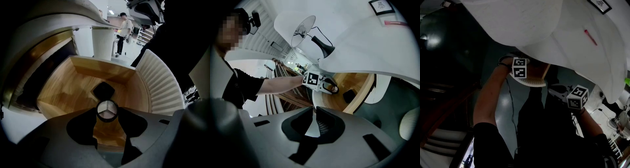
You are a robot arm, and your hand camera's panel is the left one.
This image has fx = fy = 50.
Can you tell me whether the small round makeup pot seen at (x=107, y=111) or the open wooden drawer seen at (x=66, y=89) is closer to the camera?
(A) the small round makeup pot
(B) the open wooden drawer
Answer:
(A)
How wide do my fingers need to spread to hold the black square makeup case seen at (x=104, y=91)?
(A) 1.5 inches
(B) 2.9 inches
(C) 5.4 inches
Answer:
(B)
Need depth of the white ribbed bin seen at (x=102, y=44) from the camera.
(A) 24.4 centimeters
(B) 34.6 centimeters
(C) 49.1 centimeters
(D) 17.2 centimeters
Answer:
(C)
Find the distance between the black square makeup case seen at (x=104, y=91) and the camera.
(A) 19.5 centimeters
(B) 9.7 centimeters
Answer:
(A)
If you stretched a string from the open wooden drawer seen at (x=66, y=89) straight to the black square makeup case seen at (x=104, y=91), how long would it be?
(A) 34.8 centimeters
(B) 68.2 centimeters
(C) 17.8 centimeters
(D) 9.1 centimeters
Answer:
(C)
